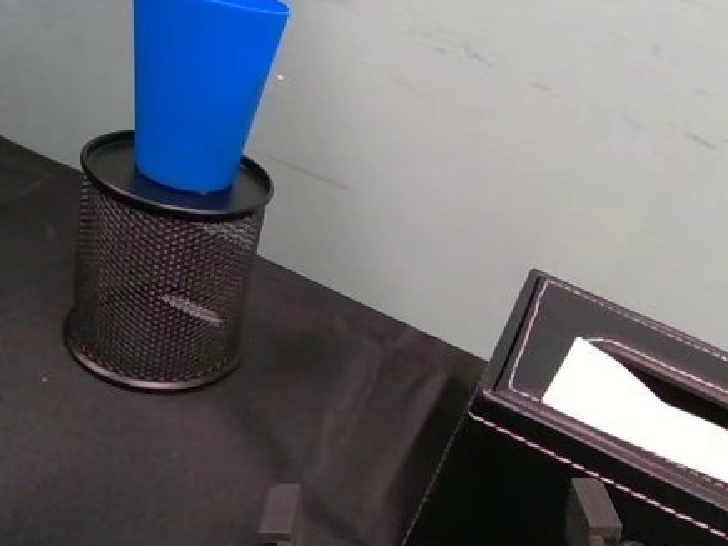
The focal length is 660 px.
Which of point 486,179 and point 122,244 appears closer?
point 122,244

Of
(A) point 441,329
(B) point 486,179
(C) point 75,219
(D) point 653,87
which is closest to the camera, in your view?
(C) point 75,219

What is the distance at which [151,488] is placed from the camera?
266 millimetres

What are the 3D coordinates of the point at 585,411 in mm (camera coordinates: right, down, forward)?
(80, 50, 233)

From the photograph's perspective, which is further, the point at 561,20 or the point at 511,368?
the point at 561,20

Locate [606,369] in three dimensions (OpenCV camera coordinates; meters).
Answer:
(0.100, 0.040, 0.266)

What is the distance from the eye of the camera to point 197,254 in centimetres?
28.1

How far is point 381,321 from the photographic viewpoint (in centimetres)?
42.8

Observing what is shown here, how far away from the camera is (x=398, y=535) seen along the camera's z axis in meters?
0.281

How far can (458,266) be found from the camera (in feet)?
2.436

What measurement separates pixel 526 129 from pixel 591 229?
12.4 centimetres

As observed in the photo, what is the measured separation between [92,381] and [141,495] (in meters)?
0.071

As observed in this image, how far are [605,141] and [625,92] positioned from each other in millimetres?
48

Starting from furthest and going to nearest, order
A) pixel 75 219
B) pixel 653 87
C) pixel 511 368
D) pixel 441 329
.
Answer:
pixel 441 329 > pixel 653 87 > pixel 75 219 > pixel 511 368

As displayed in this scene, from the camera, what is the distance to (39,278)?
0.365 metres

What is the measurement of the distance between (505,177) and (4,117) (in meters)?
0.664

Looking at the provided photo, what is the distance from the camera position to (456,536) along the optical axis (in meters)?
0.248

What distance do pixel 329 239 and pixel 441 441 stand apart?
0.471 meters

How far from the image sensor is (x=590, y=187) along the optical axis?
2.168 feet

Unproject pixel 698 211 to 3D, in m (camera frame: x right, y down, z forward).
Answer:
(0.329, -0.061, 0.634)

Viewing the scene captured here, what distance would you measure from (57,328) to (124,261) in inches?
3.19

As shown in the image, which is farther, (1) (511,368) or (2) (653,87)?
(2) (653,87)

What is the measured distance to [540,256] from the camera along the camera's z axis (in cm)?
70.6
